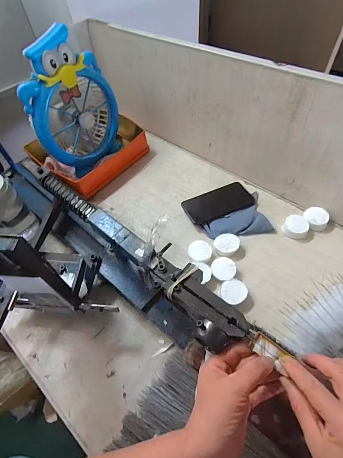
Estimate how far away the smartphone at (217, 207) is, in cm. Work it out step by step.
Edge pixels: (187, 216), (248, 192)
Physical span parallel to the image plane ≈ 15.4 cm
Apparent span = √((248 - 187)² + (216 - 192)²) = 66 px
Focal length ≈ 260 px
Distance = focal length · physical span / apparent span = 260 · 15.4 / 66 = 60.7 cm
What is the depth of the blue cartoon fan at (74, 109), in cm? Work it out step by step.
Edge pixels: (35, 41), (98, 164)
Physical span parallel to the image plane ≈ 33.2 cm
Apparent span = √((98 - 35)² + (164 - 41)²) = 138 px
Distance = focal length · physical span / apparent span = 260 · 33.2 / 138 = 62.6 cm
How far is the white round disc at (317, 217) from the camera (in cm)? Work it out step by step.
Edge pixels: (302, 216), (329, 216)
Physical span parallel to the image plane ≈ 5.7 cm
Apparent span = 329 - 302 = 27 px
Distance = focal length · physical span / apparent span = 260 · 5.7 / 27 = 54.9 cm
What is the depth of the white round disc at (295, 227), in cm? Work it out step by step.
Edge pixels: (281, 227), (309, 227)
Physical span parallel to the image plane ≈ 5.9 cm
Apparent span = 309 - 281 = 28 px
Distance = focal length · physical span / apparent span = 260 · 5.9 / 28 = 54.8 cm
